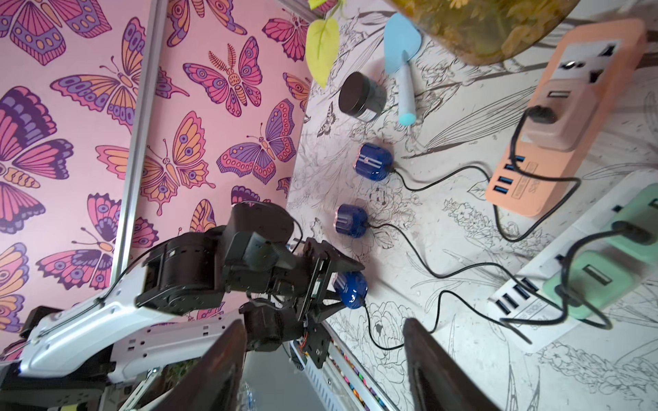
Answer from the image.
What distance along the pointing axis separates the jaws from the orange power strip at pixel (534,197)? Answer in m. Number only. 0.129
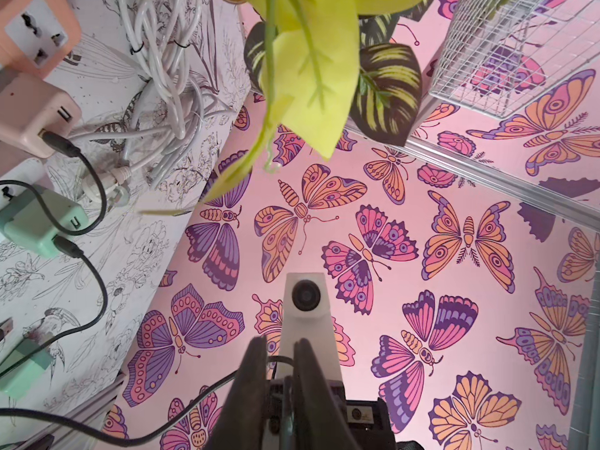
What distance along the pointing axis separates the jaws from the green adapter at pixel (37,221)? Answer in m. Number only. 0.131
